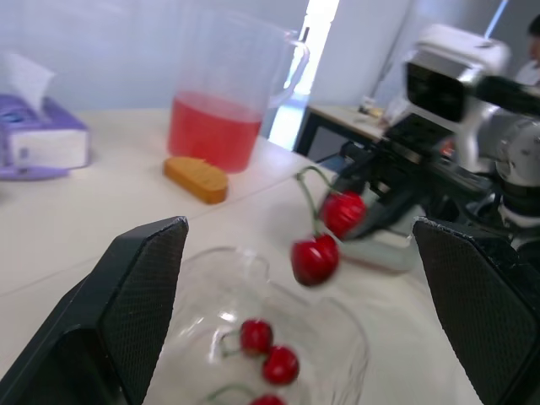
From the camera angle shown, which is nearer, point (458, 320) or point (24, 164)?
point (458, 320)

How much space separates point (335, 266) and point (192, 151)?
0.437m

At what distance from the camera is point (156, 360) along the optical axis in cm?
7.6

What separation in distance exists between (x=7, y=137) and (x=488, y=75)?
1.581ft

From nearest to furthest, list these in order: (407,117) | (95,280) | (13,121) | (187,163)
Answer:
1. (95,280)
2. (407,117)
3. (13,121)
4. (187,163)

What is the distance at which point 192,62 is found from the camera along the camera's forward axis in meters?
0.528

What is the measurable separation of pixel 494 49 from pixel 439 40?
0.027 meters

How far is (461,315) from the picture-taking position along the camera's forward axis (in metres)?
0.077

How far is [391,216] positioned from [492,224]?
0.710 ft

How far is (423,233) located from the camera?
3.85 inches

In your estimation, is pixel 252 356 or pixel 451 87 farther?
pixel 252 356

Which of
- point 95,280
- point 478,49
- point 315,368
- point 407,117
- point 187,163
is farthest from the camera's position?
point 187,163

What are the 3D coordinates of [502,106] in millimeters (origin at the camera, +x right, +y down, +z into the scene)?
(130, -55, 187)

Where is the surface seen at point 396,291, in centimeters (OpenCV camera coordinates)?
(16.2, 11.6, 43.8)

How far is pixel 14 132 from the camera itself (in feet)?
1.275

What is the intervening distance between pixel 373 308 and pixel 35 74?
1.677 ft

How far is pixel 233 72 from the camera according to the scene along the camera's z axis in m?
0.537

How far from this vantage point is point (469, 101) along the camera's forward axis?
0.191m

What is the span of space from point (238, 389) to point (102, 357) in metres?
0.227

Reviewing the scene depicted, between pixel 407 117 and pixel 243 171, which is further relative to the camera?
pixel 243 171

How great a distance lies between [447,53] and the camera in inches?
7.12

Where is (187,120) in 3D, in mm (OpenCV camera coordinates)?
(-143, -139, 553)

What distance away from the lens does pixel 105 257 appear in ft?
0.229
